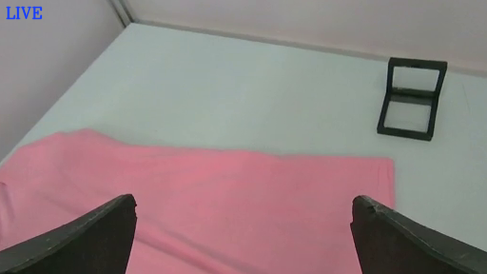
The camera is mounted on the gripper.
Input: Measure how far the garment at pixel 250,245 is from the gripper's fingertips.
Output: 316 mm
